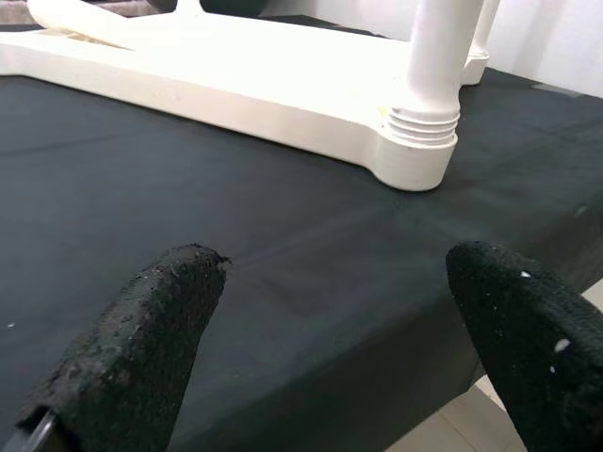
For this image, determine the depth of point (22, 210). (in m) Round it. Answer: Roughly 0.22 m.
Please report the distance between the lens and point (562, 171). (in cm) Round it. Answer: 32 cm, roughly.
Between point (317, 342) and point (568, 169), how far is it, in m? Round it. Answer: Around 0.29 m.
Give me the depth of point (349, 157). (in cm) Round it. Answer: 29 cm from the camera.
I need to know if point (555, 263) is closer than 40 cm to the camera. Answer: yes
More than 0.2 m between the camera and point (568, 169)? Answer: yes
